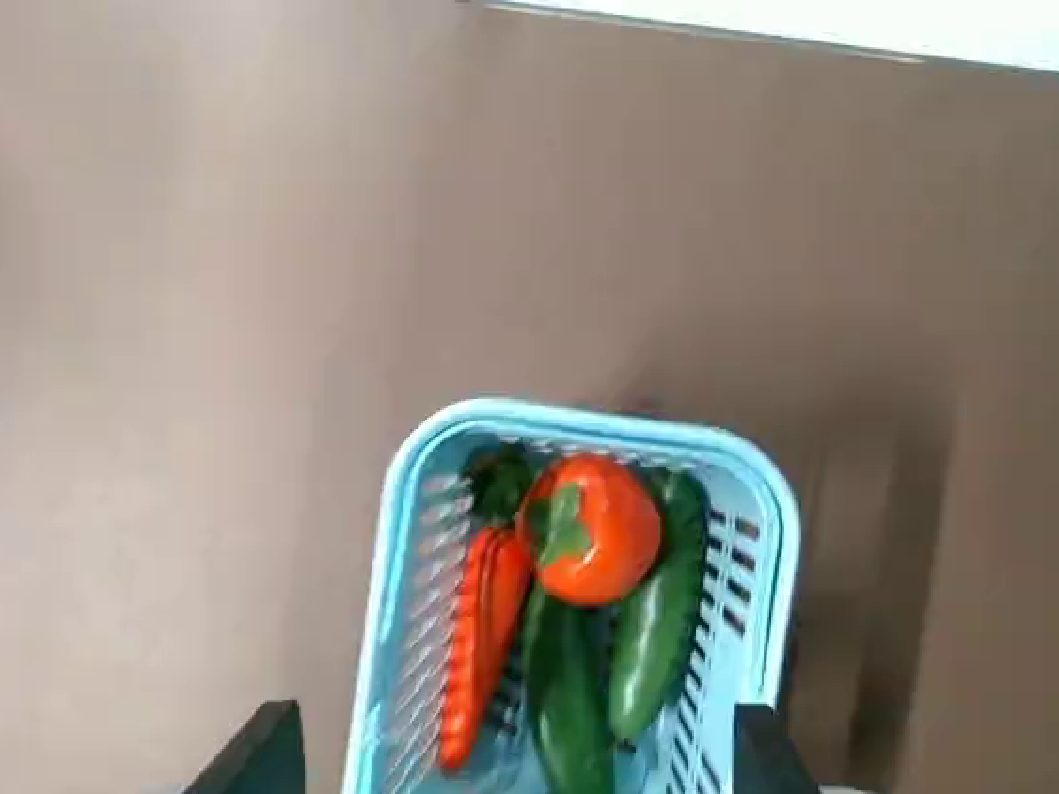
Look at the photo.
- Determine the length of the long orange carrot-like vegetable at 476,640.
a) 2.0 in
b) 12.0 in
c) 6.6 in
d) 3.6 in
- c
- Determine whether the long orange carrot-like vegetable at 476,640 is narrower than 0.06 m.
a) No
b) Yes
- b
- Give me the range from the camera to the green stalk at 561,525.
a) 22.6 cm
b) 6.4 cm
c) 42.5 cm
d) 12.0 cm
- c
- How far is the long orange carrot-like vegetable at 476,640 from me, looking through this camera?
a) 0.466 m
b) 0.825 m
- a
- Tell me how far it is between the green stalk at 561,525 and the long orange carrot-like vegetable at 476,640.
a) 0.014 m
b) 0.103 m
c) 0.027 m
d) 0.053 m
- b
